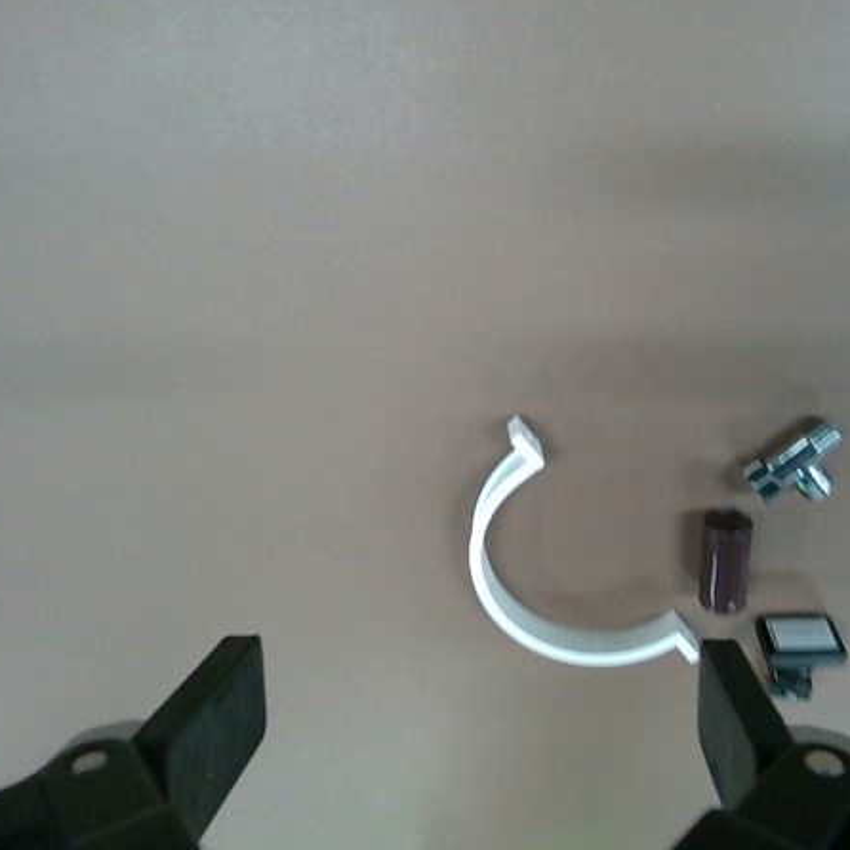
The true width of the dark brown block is 2.9 cm.
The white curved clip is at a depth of 48.4 cm.
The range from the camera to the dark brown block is 44.8 cm.
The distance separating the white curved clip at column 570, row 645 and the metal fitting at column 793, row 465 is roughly 18.4 cm.
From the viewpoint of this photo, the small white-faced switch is 47.1 cm away.
